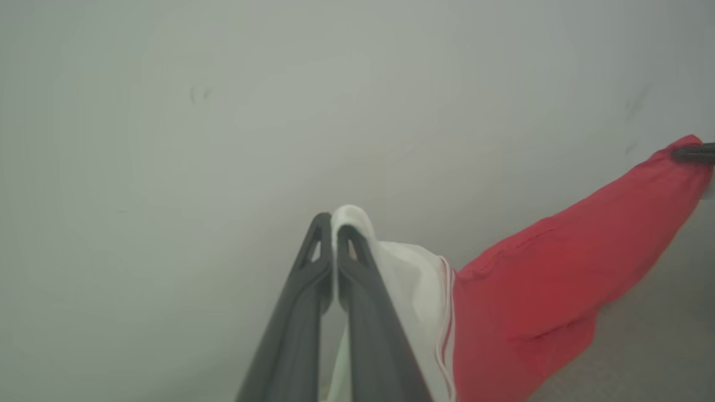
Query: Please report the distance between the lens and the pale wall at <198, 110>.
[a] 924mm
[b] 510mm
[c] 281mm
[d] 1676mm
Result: [c] 281mm
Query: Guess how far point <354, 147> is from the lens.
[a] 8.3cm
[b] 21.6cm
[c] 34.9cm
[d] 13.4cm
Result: [c] 34.9cm
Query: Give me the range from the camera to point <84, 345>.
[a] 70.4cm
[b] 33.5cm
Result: [b] 33.5cm
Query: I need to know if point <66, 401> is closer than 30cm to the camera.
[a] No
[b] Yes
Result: [a] No
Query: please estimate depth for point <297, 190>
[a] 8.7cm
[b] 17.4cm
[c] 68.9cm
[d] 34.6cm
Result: [d] 34.6cm
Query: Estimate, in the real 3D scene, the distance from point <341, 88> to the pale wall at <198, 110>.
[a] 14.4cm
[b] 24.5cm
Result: [a] 14.4cm
